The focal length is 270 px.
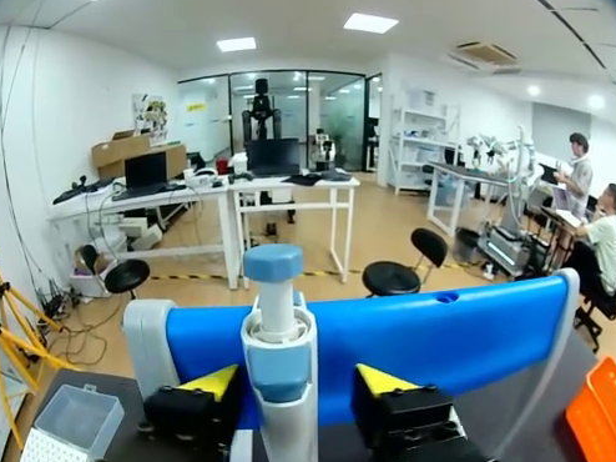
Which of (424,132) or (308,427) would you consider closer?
(308,427)

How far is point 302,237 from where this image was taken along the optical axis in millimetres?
2624

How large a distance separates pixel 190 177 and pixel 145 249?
4.294 ft

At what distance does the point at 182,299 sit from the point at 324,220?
1.841m

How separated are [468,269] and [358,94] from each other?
4540mm

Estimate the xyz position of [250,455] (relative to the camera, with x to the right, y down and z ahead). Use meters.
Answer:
(-0.067, 0.260, 0.223)

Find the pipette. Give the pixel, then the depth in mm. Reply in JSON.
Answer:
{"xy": [281, 387], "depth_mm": 67}

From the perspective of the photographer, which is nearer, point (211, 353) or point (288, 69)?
point (211, 353)

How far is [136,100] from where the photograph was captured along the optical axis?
9.791 feet

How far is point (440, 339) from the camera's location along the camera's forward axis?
110 mm

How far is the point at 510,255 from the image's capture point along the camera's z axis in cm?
192.1

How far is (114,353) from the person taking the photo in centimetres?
116.0

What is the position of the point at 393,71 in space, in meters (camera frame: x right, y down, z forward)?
(1.458, -2.772, 3.788)

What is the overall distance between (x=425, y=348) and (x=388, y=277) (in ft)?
4.138

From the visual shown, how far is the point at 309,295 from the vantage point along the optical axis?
1783 millimetres

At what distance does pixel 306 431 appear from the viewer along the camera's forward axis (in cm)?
7.7

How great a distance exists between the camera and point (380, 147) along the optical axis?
454.9cm

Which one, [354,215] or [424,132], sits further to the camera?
[424,132]
